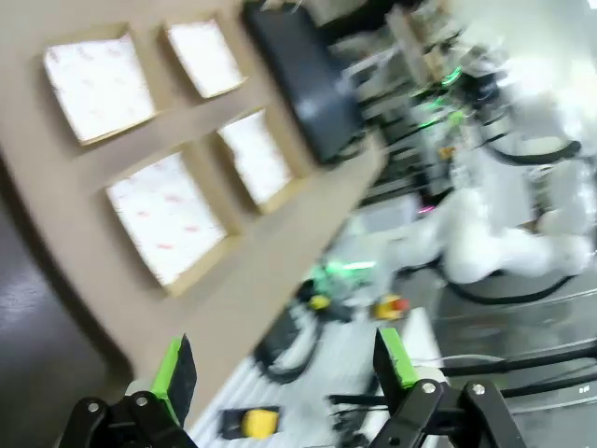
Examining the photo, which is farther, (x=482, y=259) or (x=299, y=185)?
(x=482, y=259)

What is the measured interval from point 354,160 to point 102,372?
2.257ft

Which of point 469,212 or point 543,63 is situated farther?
point 543,63

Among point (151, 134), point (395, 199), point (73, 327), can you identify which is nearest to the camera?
point (73, 327)

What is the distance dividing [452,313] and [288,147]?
3794mm

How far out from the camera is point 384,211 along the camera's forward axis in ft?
7.21

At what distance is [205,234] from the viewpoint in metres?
0.42

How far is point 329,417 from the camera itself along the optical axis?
0.75 m

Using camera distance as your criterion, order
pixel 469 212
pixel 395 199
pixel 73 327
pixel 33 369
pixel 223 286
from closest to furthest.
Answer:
pixel 33 369 < pixel 73 327 < pixel 223 286 < pixel 469 212 < pixel 395 199

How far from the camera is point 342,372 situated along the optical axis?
32.54 inches

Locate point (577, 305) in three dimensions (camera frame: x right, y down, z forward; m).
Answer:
(2.894, 0.798, 2.553)

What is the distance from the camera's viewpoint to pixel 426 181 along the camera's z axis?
2.32m

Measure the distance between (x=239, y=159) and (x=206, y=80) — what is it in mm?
143

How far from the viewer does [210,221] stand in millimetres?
433

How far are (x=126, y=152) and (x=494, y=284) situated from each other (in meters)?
4.15

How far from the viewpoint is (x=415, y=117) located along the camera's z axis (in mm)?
2153

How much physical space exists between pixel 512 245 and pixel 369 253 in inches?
14.68

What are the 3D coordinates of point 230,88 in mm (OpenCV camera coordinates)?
(-106, -221, 496)

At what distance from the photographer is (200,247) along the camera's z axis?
415mm

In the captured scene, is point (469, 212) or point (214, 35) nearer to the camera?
point (214, 35)

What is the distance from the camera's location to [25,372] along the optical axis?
0.21 m

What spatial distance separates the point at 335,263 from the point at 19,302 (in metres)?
0.74

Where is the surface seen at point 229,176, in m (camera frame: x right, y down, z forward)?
(-0.099, -0.074, 0.475)
